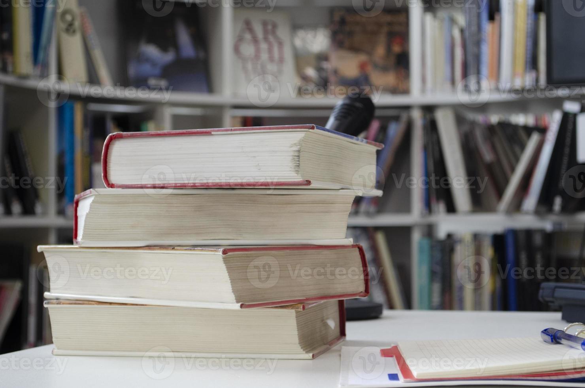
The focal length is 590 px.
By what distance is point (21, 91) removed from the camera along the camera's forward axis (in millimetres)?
1748

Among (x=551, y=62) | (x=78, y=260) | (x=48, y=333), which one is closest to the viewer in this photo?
(x=78, y=260)

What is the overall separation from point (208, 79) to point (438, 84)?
2.60 feet

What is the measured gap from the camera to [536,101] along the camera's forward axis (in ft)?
6.57

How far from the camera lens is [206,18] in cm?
212

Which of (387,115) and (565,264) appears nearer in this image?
(565,264)

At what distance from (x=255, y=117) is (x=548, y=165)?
3.24 ft

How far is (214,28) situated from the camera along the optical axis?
2062 mm

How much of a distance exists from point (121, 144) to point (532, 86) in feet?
5.06

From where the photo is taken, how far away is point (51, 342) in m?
1.70

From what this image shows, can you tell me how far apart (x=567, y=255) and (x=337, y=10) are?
3.80 feet

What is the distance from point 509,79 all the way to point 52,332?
1.62 meters

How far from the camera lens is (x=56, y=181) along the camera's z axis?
1757 millimetres

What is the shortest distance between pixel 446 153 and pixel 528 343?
1.43 meters

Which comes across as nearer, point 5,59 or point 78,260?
point 78,260

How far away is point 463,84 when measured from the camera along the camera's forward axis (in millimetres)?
1921

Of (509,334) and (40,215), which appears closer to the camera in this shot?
(509,334)

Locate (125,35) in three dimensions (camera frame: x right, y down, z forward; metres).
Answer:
(-0.59, -0.56, 2.08)

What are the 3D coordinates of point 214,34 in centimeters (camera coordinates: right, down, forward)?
(-27, -56, 206)

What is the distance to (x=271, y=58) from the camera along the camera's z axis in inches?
84.4

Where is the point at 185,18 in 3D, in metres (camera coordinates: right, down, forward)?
(-0.38, -0.63, 2.10)

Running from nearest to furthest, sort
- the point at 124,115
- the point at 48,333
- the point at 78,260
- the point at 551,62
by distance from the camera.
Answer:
1. the point at 78,260
2. the point at 551,62
3. the point at 48,333
4. the point at 124,115

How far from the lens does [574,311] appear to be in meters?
0.77
